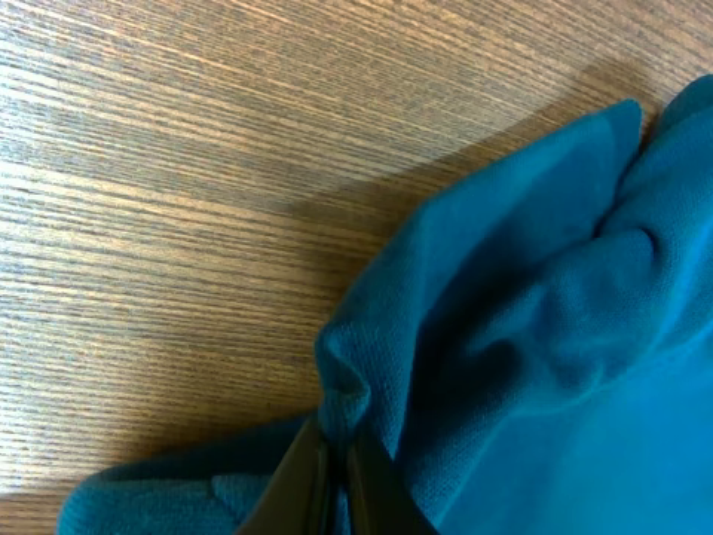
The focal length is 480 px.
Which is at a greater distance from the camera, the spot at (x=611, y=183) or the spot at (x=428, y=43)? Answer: the spot at (x=611, y=183)
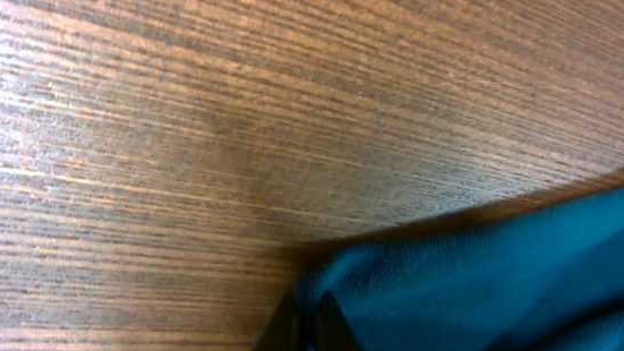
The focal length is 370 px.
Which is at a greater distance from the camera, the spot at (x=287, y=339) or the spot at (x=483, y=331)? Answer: the spot at (x=483, y=331)
